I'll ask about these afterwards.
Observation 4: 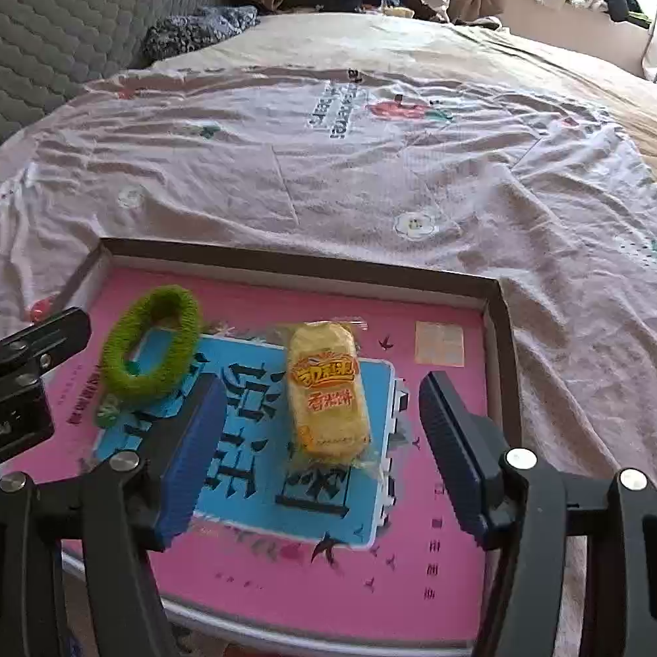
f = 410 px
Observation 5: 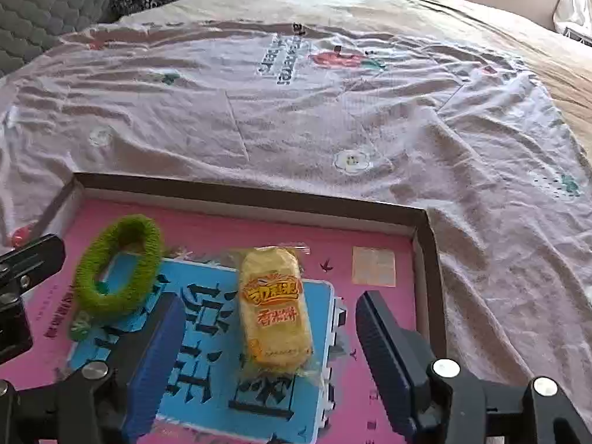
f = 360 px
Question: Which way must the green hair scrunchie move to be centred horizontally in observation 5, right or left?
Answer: right

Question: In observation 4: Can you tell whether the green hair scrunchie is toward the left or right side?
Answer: left

